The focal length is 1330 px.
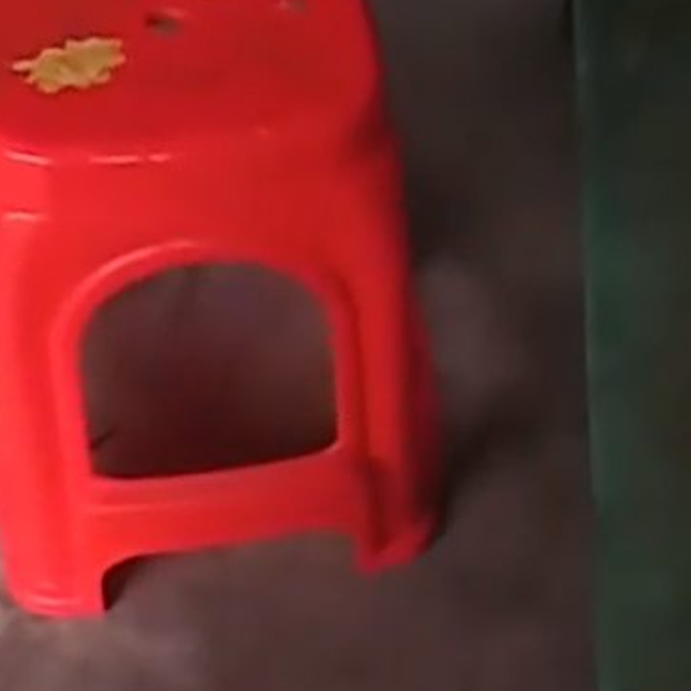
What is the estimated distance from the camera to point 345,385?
1015 mm

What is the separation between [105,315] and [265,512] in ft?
1.107

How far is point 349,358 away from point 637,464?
45.0cm

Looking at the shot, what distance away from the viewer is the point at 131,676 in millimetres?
1111

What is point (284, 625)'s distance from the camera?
1128 mm

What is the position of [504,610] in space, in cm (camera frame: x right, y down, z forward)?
(13.3, 22.1, 110.5)

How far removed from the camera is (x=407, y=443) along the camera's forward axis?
3.605ft

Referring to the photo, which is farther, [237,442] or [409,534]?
[237,442]

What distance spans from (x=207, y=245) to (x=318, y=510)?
287 mm

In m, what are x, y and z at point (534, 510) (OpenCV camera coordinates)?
(0.163, 0.142, 1.139)

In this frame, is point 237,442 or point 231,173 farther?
point 237,442

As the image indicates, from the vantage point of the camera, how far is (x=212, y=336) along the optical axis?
1.291m

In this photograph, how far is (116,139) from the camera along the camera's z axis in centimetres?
85.8

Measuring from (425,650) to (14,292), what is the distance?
1.450ft

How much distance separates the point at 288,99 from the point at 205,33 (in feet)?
0.335

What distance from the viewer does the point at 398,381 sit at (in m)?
1.039

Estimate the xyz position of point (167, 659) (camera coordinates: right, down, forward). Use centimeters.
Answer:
(-14.9, 26.3, 111.8)

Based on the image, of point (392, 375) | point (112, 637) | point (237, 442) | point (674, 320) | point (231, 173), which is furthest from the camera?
point (237, 442)

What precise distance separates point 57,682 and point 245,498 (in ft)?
0.778

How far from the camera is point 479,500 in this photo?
1163 mm

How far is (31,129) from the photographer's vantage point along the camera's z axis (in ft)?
2.879

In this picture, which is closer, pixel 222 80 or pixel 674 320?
pixel 674 320

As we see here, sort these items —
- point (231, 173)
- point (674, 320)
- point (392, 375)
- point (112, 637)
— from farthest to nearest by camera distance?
point (112, 637), point (392, 375), point (231, 173), point (674, 320)
